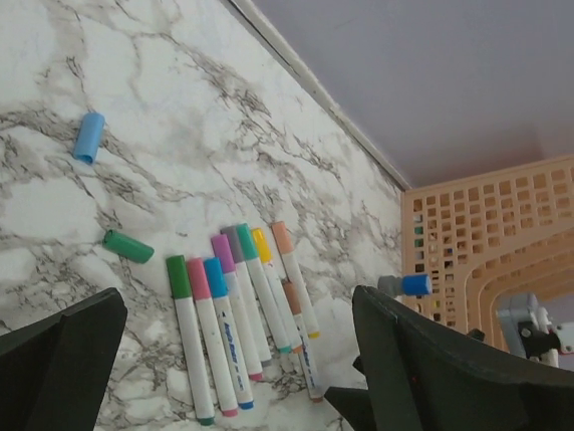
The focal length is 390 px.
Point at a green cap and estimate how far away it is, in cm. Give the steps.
Position in the image: (176, 263)
Edges: (174, 256), (182, 297)
Size in pixels = sqrt((182 - 174)**2 + (297 - 256)**2) = 42 px
Physical size ~ 2.9 cm
Distance = focal length * physical size / size in pixels = 390 * 2.9 / 42 = 26.9 cm
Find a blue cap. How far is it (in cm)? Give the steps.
Position in the image: (211, 265)
Edges: (210, 258), (220, 297)
Size in pixels = sqrt((220 - 210)**2 + (297 - 258)**2) = 40 px
Physical size ~ 3.1 cm
Distance = focal length * physical size / size in pixels = 390 * 3.1 / 40 = 30.2 cm
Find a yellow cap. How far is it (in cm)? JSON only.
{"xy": [258, 235], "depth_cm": 34.3}
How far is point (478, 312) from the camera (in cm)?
60.2
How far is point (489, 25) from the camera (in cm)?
40.4
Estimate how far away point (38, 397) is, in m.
0.089
